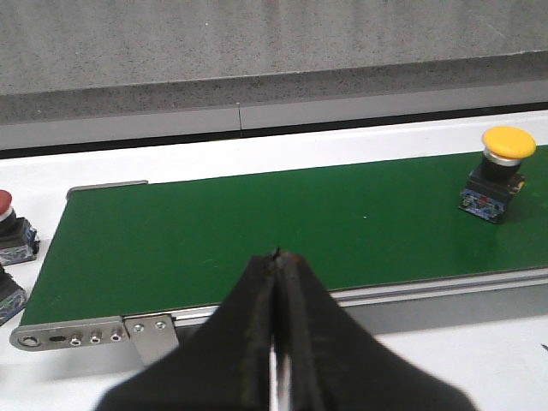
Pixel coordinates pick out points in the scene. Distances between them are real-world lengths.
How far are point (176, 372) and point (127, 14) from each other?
2.478 ft

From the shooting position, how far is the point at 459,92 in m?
0.587

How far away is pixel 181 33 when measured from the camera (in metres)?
0.637

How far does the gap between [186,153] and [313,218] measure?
0.260 meters

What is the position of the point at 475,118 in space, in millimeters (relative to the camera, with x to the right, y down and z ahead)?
(288, -97, 606)

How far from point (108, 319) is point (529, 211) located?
0.355m

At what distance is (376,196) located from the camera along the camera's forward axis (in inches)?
15.42

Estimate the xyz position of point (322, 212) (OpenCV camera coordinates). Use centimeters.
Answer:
(4.3, 2.4, 37.9)

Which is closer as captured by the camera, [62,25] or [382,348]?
[382,348]

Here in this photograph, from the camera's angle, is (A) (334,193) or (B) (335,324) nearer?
(B) (335,324)

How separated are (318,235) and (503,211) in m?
0.152

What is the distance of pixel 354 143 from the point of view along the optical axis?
57.3 cm

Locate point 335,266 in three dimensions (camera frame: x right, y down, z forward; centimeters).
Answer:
(4.8, 6.4, 33.3)

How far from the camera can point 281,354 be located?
0.102 metres

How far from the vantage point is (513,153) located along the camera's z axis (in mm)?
321

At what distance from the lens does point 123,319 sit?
0.307 meters

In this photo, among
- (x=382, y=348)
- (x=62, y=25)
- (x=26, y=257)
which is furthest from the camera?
(x=62, y=25)

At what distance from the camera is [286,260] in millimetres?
111

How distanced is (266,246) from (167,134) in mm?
302

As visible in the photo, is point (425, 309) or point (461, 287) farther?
point (425, 309)

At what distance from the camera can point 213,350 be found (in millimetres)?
70

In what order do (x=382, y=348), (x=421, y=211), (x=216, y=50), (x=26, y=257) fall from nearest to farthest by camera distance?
(x=382, y=348) → (x=421, y=211) → (x=26, y=257) → (x=216, y=50)

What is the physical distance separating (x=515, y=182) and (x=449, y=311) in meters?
0.125
